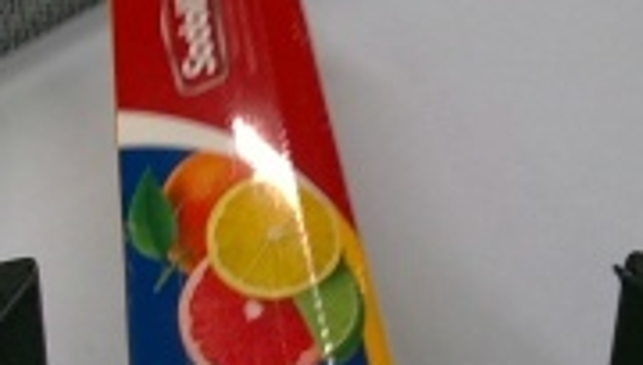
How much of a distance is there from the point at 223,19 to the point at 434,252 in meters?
0.09

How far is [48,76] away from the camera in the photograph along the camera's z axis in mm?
269

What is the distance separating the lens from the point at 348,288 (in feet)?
0.51

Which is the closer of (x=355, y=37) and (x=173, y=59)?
(x=173, y=59)

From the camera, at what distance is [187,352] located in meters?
0.15

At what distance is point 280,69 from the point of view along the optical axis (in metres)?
0.19

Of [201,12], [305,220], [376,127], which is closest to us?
[305,220]

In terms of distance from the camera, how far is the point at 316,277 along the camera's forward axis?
15.6 cm

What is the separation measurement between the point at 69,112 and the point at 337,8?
0.341 ft

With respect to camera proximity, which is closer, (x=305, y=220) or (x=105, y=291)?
(x=305, y=220)

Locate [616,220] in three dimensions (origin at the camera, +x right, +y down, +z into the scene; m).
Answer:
(0.087, 0.012, 0.239)

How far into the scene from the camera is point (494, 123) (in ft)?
0.85

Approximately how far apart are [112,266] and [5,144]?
63 millimetres

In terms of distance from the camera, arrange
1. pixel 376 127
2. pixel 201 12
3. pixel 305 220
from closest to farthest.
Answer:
pixel 305 220 → pixel 201 12 → pixel 376 127

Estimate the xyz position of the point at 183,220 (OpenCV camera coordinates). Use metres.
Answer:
(-0.030, 0.008, 0.165)

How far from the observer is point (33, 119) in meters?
0.26

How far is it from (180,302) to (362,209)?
0.10 meters

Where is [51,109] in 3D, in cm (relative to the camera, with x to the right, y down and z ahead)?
(-9.2, -2.5, 26.0)

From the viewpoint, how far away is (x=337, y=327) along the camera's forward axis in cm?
15.0

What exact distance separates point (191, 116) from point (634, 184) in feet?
0.47

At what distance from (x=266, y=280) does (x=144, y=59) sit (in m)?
0.07

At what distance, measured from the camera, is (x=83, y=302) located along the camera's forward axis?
217 millimetres

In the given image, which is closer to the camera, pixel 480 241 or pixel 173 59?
pixel 173 59
